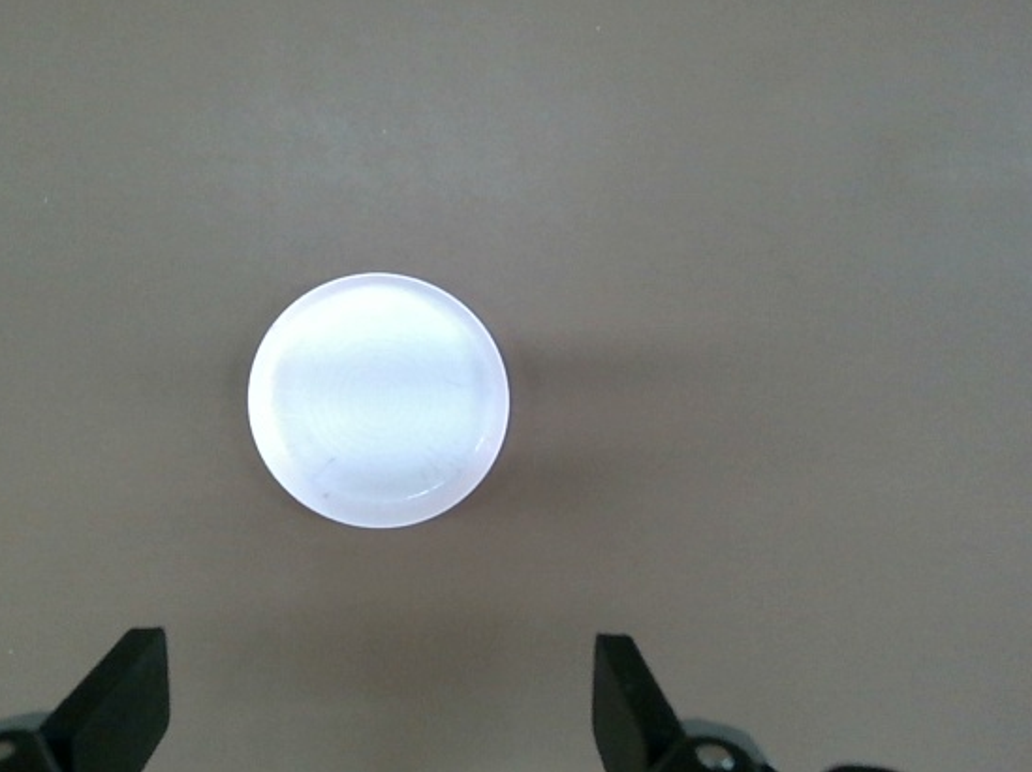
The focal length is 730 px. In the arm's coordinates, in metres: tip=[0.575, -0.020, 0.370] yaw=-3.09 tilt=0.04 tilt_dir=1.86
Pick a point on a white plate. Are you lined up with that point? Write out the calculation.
White plate: pixel (378, 391)
Spot straight below the gripper: (410, 388)
Gap right in the picture ≈ -0.023 m
Gap up in the picture ≈ -0.003 m
Picture right, in the arm's axes = (cos(yaw), sin(yaw)) = (cos(-3.09), sin(-3.09)) = (-0.999, -0.052)
Picture up, in the arm's axes = (-sin(yaw), cos(yaw)) = (0.052, -0.999)
Move = gap right × picture right + gap up × picture up = -0.023 × (-0.999, -0.052) + (-0.003) × (0.052, -0.999) = (0.023, 0.004) m
New position = tip + move = (0.575, -0.020) + (0.023, 0.004) = (0.598, -0.016) m
Length of the move = √(0.023² + 0.004²) = 0.023 m
Lined up (within 0.02 m)? 0.023 ≥ 0.02, so no
